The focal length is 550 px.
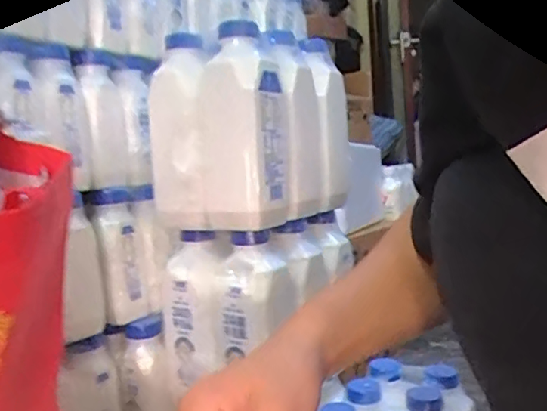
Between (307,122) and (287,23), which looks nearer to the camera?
(307,122)

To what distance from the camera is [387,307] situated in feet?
1.31

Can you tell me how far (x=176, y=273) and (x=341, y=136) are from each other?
25.5 cm

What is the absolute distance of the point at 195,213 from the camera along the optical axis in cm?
55.9

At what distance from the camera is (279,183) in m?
0.55

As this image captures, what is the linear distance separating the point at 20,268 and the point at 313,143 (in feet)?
1.36

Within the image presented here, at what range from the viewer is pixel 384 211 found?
4.162 ft

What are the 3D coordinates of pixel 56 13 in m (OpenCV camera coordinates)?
(-0.216, -0.191, 0.547)

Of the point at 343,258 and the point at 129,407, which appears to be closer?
the point at 129,407

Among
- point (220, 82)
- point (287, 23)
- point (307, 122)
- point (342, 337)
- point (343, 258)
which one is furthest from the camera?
point (287, 23)

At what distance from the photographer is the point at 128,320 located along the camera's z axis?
61.4 cm

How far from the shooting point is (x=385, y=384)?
63.5 cm

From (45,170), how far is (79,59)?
1.014 feet

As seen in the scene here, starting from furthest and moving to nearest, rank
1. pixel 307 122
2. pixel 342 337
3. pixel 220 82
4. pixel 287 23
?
1. pixel 287 23
2. pixel 307 122
3. pixel 220 82
4. pixel 342 337

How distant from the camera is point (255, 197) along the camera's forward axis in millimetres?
524

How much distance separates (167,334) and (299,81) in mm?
313

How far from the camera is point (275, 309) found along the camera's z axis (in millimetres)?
548

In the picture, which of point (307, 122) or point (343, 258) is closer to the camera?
point (307, 122)

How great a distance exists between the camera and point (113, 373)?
59.9cm

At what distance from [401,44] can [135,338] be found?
6.580ft

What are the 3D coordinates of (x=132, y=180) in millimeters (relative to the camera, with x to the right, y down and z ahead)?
(-160, -29, 622)

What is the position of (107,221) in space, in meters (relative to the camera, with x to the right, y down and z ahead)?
(-0.180, 0.018, 0.597)

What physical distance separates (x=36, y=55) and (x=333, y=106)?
12.74 inches
